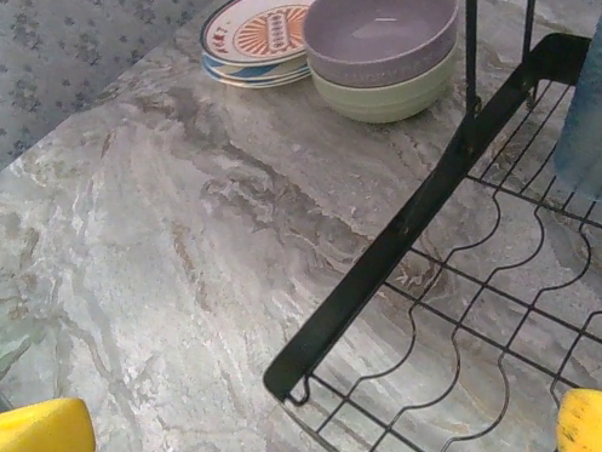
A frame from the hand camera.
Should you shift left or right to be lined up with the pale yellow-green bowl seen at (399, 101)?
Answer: Right
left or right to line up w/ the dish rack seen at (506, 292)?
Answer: Right
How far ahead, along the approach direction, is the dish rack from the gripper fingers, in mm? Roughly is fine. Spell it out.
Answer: Two hundred forty-seven millimetres
